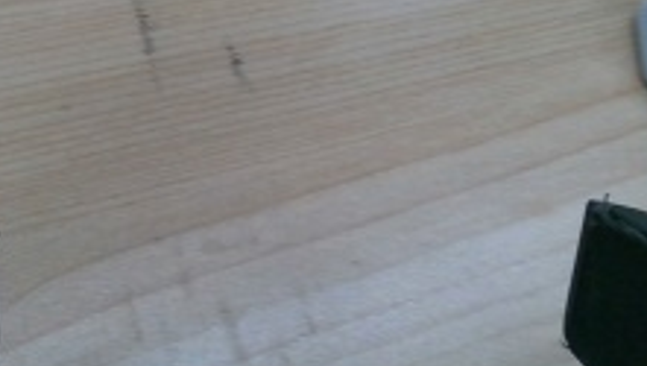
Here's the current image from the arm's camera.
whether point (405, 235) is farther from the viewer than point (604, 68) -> no
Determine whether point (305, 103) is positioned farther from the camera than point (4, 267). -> yes
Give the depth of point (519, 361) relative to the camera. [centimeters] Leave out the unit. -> 13.8
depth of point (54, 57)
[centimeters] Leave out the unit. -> 16.0
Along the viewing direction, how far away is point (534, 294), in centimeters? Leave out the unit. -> 14.6
